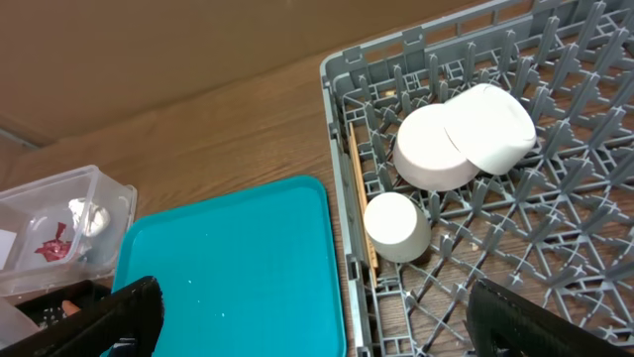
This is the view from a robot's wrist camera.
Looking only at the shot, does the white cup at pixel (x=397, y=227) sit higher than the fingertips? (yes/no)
yes
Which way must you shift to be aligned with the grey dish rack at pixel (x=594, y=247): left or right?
right
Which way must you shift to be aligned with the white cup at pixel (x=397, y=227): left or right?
right
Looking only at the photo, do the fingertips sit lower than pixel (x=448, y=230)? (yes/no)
yes
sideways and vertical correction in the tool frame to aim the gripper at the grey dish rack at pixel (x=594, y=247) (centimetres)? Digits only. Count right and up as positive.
(31.9, -15.3)
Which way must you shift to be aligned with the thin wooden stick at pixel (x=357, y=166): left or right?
right
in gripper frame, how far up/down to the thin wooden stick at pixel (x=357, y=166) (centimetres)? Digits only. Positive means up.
-12.1
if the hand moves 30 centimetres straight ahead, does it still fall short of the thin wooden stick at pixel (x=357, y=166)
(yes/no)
yes
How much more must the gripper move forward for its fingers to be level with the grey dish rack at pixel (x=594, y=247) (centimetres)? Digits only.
22.8
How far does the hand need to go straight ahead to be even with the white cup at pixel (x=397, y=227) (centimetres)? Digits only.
21.2
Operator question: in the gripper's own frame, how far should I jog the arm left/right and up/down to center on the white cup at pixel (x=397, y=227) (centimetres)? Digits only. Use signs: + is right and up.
(8.5, -11.6)
